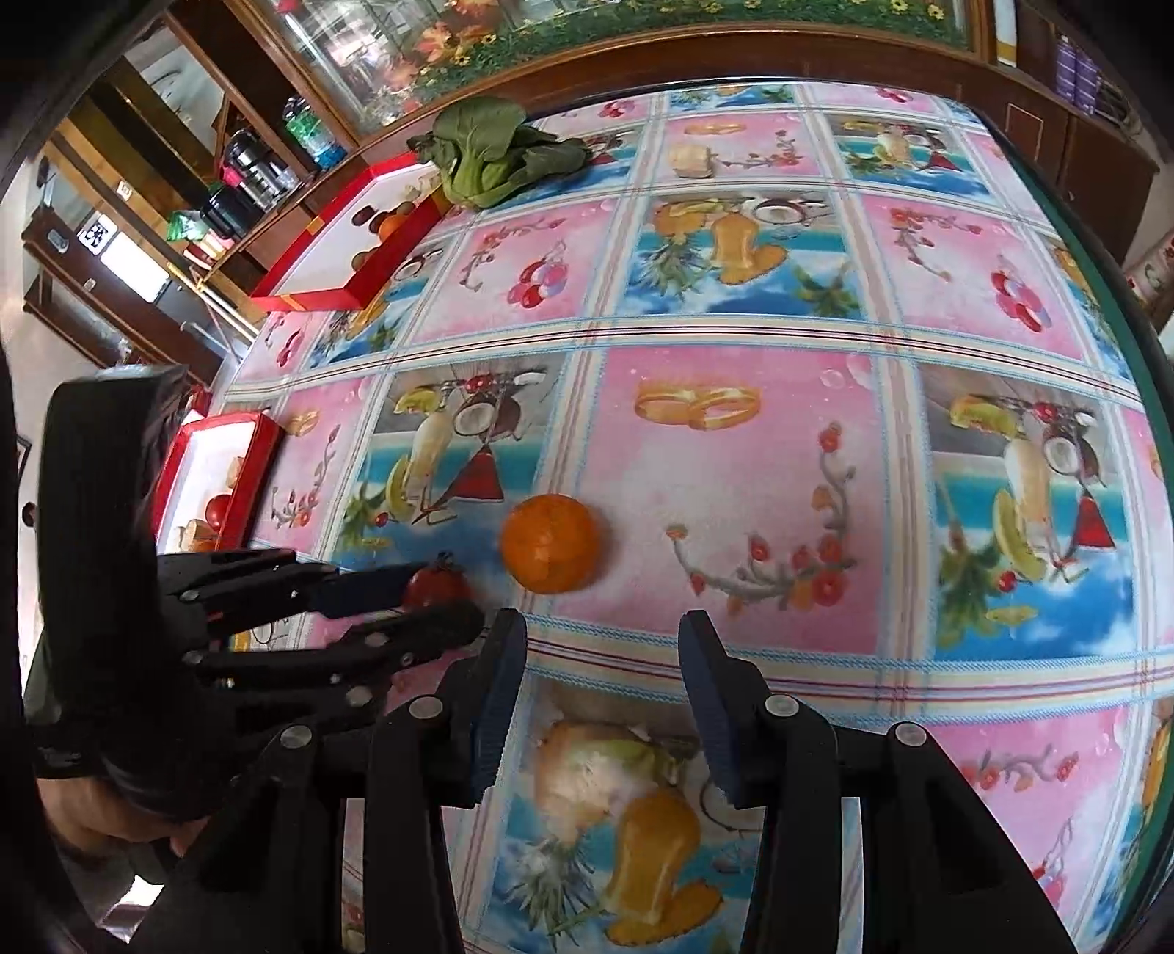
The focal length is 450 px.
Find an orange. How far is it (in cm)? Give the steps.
Position in the image: (548, 534)
Opposite edges: (500, 549), (600, 538)
Apparent size = √((600 − 500)² + (549 − 538)²) = 101 px
Actual size ≈ 3.6 cm
Depth = focal length × actual size / apparent size = 450 × 3.6 / 101 = 16.0 cm
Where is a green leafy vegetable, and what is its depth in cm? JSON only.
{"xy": [483, 147], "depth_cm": 26.4}
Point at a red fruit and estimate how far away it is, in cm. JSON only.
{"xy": [218, 508], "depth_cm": 25.0}
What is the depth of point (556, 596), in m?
0.173
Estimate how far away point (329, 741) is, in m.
0.067
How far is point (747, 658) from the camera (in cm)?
14.3
